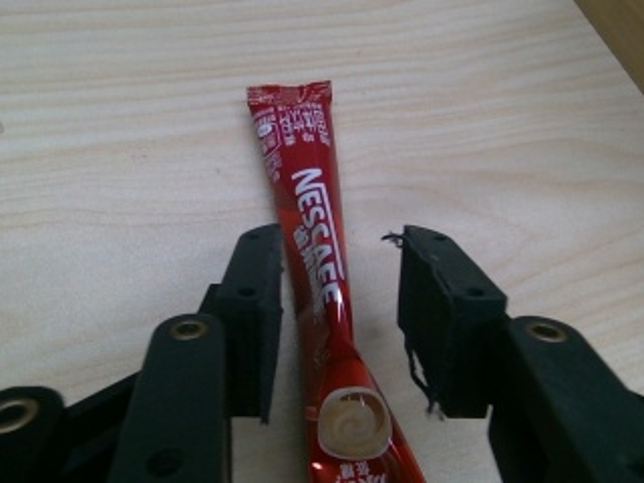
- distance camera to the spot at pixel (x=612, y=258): 0.132 meters
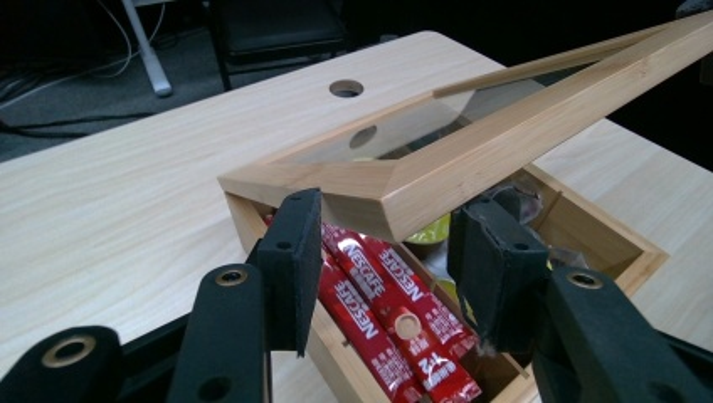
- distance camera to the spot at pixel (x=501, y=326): 0.073 meters
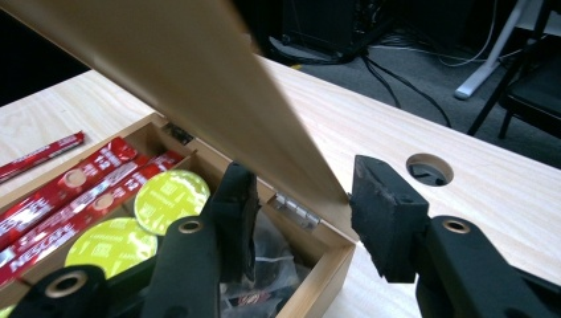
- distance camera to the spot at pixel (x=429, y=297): 0.066 meters
